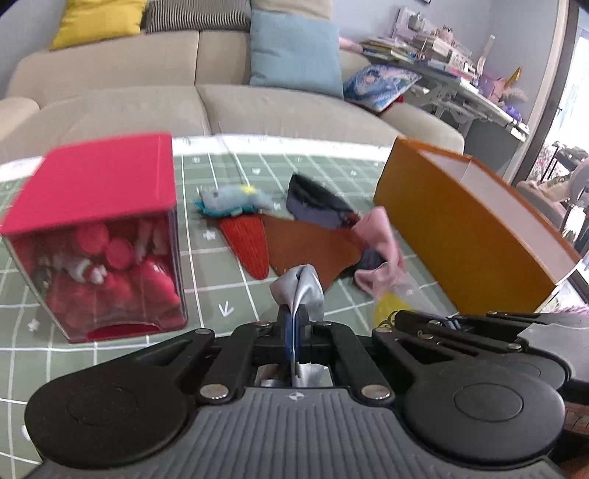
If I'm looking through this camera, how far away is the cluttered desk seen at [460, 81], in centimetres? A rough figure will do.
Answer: 90
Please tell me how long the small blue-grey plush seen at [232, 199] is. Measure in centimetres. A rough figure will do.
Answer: 9
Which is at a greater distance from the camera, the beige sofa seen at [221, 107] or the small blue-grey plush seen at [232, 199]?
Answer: beige sofa
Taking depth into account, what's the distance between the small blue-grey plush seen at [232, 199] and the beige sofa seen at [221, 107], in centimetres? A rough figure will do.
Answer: 53
